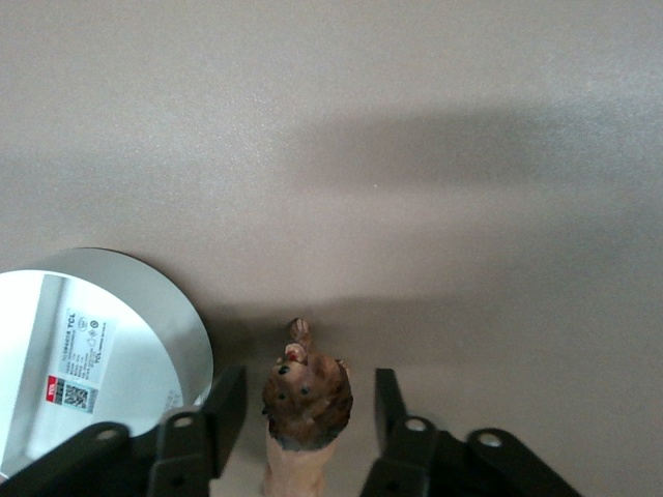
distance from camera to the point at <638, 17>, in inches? About 6.3 inches.
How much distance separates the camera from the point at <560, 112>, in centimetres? About 17.1 centimetres.
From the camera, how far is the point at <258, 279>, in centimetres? About 19.7 centimetres.
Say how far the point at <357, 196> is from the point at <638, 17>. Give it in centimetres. About 13.3 centimetres.
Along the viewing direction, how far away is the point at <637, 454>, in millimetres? About 208 millimetres.
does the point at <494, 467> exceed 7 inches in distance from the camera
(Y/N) N.
